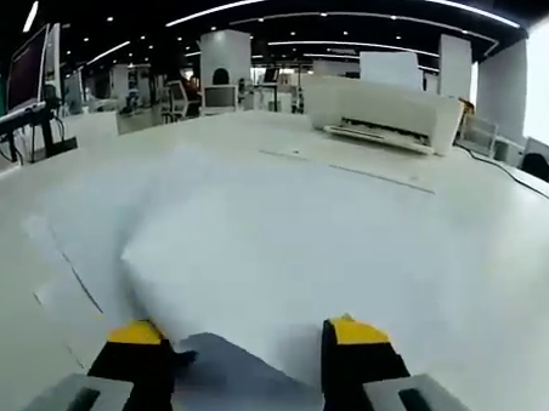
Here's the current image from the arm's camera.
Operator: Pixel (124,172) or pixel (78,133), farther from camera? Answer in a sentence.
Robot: That's pixel (78,133).
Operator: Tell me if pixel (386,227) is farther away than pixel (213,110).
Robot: no
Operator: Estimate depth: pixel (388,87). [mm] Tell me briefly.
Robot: Approximately 525 millimeters.
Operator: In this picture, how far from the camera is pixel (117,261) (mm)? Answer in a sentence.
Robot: It's roughly 159 millimeters from the lens.
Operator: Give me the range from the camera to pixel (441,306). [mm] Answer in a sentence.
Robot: It's about 135 millimeters away.
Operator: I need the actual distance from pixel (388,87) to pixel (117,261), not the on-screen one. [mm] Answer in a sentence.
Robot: It comes to 627 millimeters.
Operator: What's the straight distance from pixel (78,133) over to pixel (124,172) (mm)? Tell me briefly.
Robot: ~1813 millimeters
